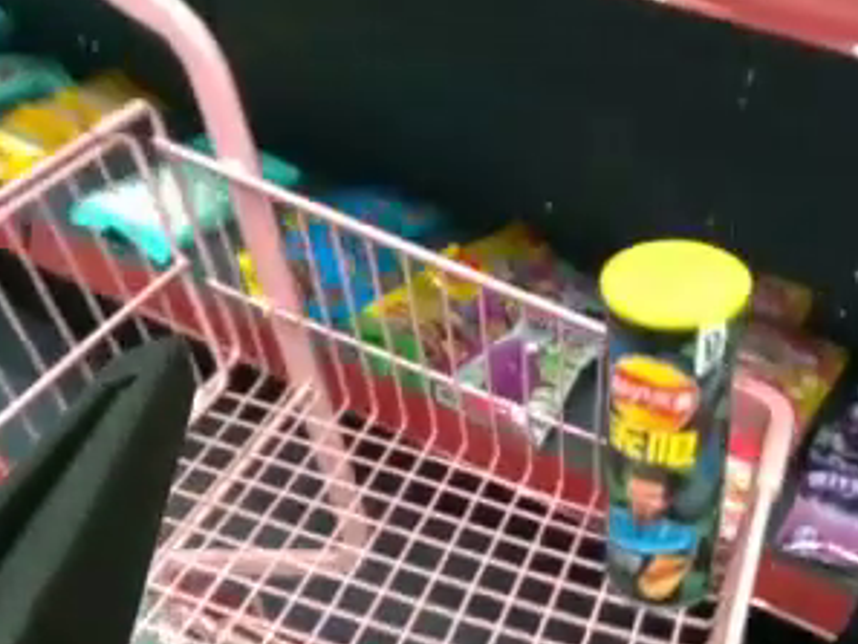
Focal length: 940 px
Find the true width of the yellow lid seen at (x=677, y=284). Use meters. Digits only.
0.070
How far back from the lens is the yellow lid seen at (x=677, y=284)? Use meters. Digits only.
0.437
